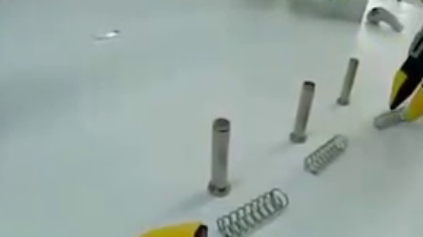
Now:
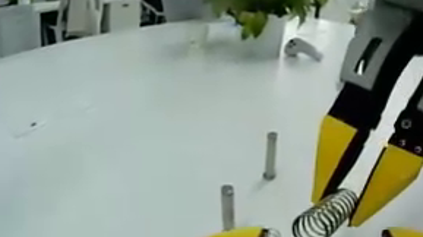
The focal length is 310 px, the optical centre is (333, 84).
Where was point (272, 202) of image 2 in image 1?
[342, 122]
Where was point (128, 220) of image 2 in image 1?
[198, 111]
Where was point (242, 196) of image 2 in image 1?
[314, 113]
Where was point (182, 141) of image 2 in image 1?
[262, 64]
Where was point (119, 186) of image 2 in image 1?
[195, 86]
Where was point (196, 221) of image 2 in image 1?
[267, 123]
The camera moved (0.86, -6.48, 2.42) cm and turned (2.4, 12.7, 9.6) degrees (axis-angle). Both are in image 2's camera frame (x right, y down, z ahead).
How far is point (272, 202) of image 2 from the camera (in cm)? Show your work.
Match in image 1: (342, 122)
Lens distortion: too large to triangulate
Estimated depth ≈ 30.8 cm
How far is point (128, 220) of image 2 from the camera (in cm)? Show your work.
Match in image 1: (198, 111)
Lens distortion: too large to triangulate
Estimated depth ≈ 23.0 cm
